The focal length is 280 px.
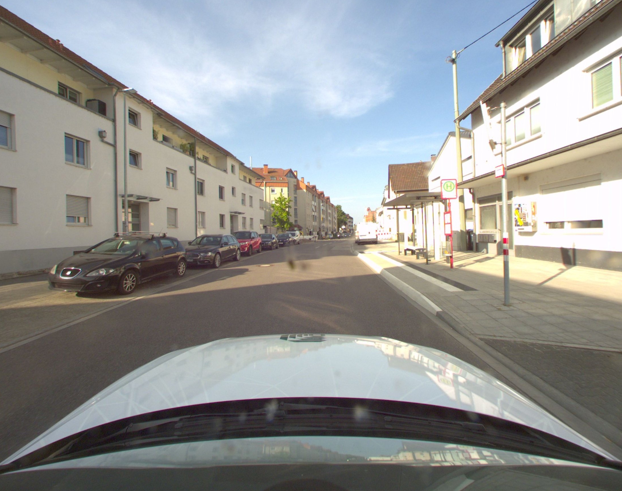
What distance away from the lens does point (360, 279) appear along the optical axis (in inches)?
338

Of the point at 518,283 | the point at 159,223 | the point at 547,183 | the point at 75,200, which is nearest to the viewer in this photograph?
the point at 518,283

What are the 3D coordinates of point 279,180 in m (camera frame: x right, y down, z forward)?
(-7.16, -14.43, 60.98)

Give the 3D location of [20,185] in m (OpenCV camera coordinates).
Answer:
(-11.18, -2.28, 9.97)

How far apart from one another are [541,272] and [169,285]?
34.3 ft

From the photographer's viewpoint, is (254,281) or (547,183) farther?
(547,183)

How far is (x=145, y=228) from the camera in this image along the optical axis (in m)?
16.8

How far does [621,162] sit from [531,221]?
2922 millimetres

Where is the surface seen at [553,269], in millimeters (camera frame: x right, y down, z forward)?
(6683, 630, 8011)

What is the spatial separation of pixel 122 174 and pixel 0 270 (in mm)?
6945

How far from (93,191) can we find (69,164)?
5.05ft

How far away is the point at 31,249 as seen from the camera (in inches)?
410

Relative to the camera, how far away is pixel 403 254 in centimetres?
1422

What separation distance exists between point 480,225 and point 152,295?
13.4 metres

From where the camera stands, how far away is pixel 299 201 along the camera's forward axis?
217 ft

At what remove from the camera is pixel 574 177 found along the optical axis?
8427 millimetres

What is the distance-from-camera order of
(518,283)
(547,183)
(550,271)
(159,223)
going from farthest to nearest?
(159,223) → (547,183) → (550,271) → (518,283)

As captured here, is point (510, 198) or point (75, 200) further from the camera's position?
point (75, 200)

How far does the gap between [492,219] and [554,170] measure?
11.2 ft

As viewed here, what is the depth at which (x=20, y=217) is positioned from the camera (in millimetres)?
10007

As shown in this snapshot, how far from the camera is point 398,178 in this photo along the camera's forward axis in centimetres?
3465

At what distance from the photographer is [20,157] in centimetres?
988

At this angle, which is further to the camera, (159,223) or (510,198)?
(159,223)
